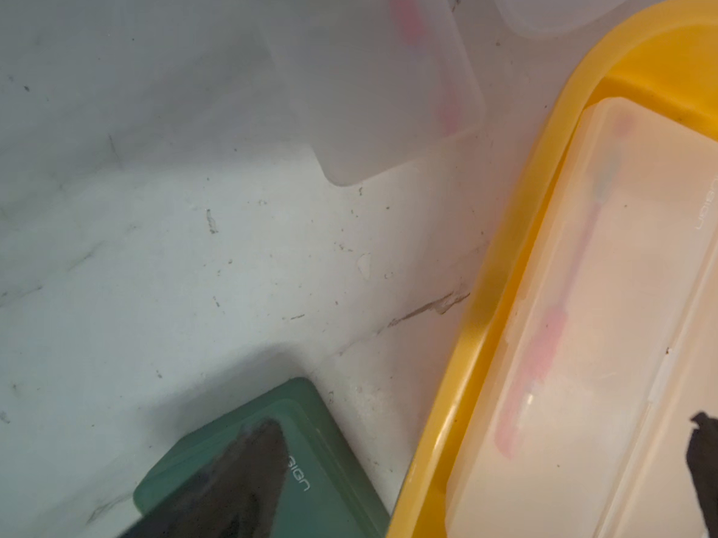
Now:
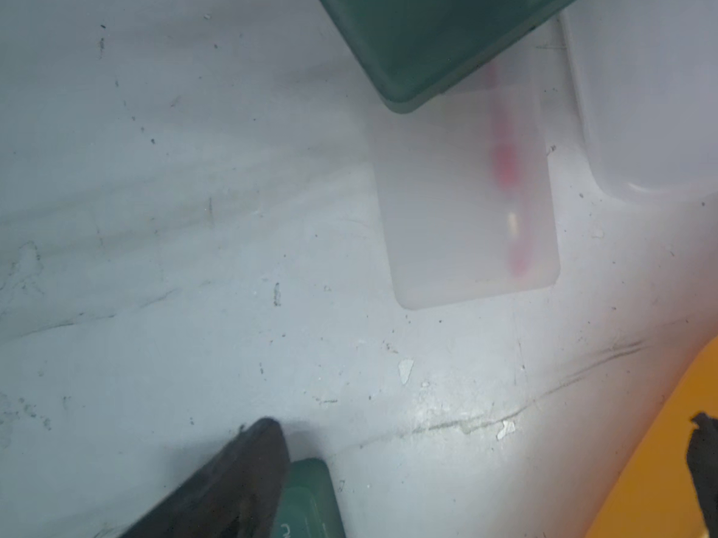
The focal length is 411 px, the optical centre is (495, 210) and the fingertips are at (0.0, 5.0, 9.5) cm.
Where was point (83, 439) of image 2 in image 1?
[48, 423]
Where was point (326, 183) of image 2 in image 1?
[232, 91]
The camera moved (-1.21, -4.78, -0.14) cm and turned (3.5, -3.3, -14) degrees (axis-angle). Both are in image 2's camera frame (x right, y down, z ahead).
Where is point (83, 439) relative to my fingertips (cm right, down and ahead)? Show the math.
Match in image 1: (48, 423)
Lens distortion: small
With the camera's turn undone = (48, 423) rotated by (-3.5, 3.3, 14) degrees = (48, 332)
Shift in y = 332 - 439 = -107 px
Pixels from centre = 332 - 210 = 122 px
Depth = (focal length · move down - pixels from centre · move ahead) / shift = (411 · (-4.78) - 122 · (-0.14)) / (-107) = (-1964.58 - (-17.08)) / (-107) = -1947.5 / (-107) = 18.2 cm
Right of the camera ≈ -18.4 cm
Down from the camera ≈ 9.6 cm
Offset = (right, down, depth) - fingertips = (-18.4, 9.6, 18.2) - (0.0, 5.0, 9.5) = (-18.4, 4.6, 8.7) cm
Between the fingers? no
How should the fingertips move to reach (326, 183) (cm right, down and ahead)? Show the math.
Match in image 1: (232, 91)
Lens distortion: small
With the camera's turn undone = (232, 91) rotated by (-3.5, 3.3, 14) degrees = (300, 67)
Shift in y = 67 - 183 = -116 px
Pixels from centre = 67 - 210 = -143 px
Depth = (focal length · move down - pixels from centre · move ahead) / shift = (411 · (-4.78) - (-143) · (-0.14)) / (-116) = (-1964.58 - 20.02) / (-116) = -1984.6 / (-116) = 17.1 cm
Right of the camera = (x - centre x) · depth / focal length = (326 - 495) · 17.1 / 411 = -7.0 cm
Down from the camera = (y - centre y) · depth / focal length = (183 - 210) · 17.1 / 411 = -1.1 cm
Offset = (right, down, depth) - fingertips = (-7.0, -1.1, 17.1) - (0.0, 5.0, 9.5) = (-7.0, -6.1, 7.6) cm
Between the fingers? no
